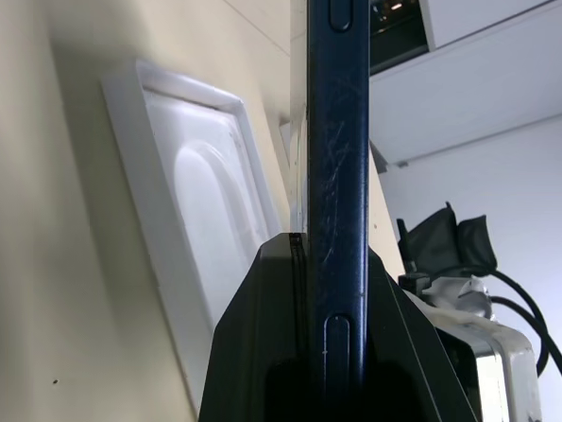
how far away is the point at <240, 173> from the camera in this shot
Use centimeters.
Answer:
Around 25.7 centimeters.
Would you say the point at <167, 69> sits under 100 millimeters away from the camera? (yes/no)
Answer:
No.
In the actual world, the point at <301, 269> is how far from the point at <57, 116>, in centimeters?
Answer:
Around 12.7 centimeters.
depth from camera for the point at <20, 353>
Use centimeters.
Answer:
Around 10.9 centimeters.
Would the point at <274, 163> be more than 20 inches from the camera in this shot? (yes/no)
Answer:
No.
